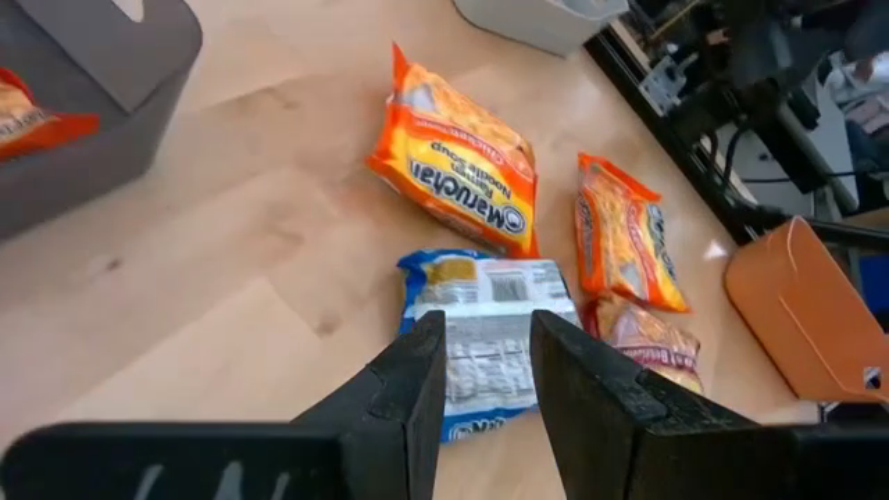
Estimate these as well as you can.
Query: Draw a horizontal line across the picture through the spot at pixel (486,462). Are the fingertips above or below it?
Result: In the picture, the fingertips are above the spot at pixel (486,462).
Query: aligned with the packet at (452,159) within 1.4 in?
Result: Yes
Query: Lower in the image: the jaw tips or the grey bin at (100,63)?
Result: The jaw tips are lower in the image.
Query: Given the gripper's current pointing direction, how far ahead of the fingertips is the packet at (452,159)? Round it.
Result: Around 0.20 m forward.
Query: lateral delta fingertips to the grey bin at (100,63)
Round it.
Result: Approximately 0.17 m to the left.
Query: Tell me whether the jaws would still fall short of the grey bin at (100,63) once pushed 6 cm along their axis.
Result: Yes
